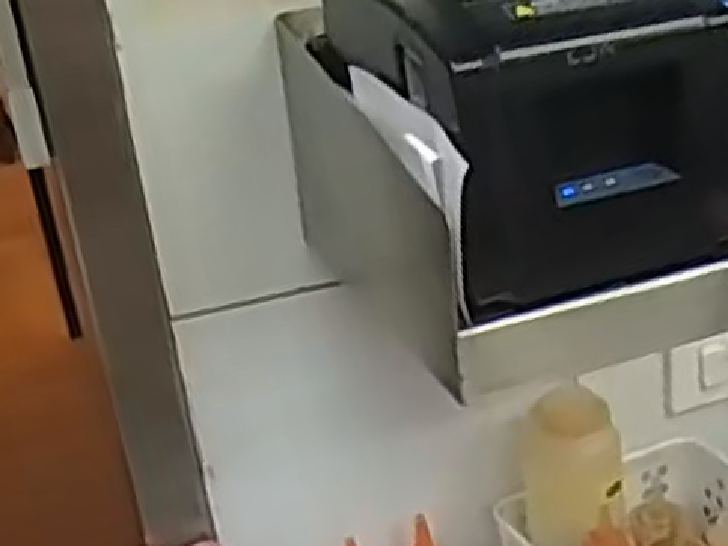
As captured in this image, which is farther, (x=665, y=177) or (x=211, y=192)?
(x=211, y=192)

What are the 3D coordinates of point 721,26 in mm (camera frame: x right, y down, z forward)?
(159, -110, 523)

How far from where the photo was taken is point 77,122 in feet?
2.19

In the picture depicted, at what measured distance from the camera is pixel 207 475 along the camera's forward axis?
0.78m

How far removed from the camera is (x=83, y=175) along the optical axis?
674mm

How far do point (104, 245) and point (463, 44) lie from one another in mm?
275

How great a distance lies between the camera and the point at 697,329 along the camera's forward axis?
1.908ft

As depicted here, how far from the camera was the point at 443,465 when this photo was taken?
0.83 meters

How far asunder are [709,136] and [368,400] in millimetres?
355

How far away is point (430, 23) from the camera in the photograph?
0.51 m

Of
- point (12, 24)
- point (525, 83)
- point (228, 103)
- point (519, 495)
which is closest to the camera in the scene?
point (525, 83)

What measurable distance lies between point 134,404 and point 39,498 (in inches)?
62.76

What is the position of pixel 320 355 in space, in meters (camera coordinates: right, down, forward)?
(-0.029, 0.056, 0.808)

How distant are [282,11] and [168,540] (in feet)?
1.09

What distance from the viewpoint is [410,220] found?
0.55 meters

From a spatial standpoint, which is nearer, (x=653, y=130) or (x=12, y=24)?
(x=653, y=130)

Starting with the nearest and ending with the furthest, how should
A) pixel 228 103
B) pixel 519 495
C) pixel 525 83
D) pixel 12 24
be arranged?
1. pixel 525 83
2. pixel 12 24
3. pixel 228 103
4. pixel 519 495

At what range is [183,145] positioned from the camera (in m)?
0.71

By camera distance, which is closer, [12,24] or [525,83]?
[525,83]

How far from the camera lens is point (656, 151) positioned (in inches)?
20.84

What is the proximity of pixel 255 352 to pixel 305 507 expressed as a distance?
11.7 centimetres

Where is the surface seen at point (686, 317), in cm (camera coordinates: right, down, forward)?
(16.1, 2.2, 57.9)

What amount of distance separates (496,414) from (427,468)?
0.206 ft
